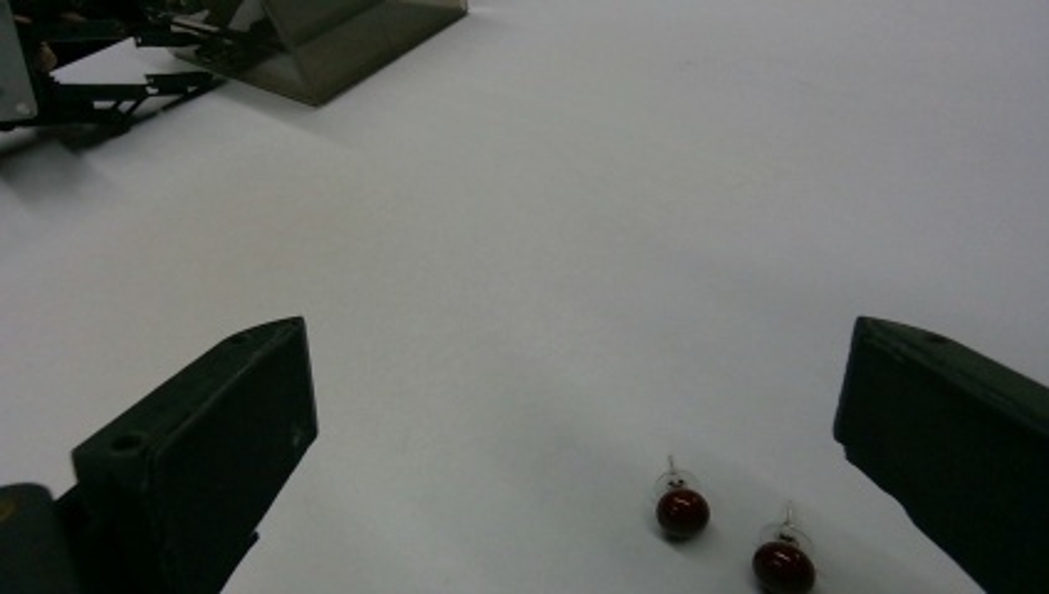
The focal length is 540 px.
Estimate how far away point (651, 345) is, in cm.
15.9
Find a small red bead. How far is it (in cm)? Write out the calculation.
Position in the image: (785, 570)
Endpoints: (753, 568), (812, 568)
Size in pixels = 812 − 753 = 59 px
Real size ≈ 1.1 cm
Depth = focal length × real size / size in pixels = 540 × 1.1 / 59 = 10.1 cm
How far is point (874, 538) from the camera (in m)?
0.114
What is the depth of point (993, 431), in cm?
6.1
